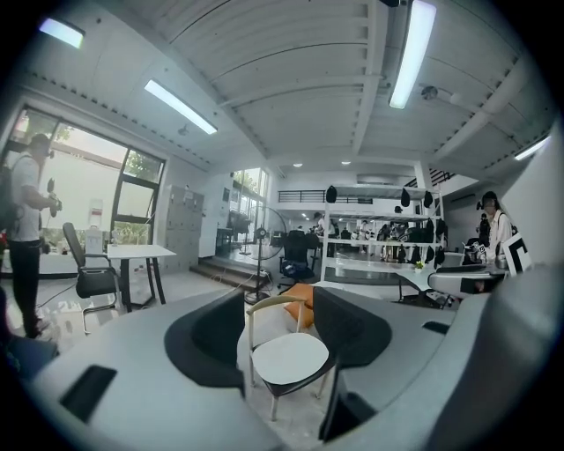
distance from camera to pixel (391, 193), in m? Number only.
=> 1.97
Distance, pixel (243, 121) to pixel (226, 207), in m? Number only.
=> 3.26
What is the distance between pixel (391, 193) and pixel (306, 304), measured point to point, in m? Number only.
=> 2.34
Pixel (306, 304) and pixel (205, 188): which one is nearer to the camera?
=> pixel (306, 304)
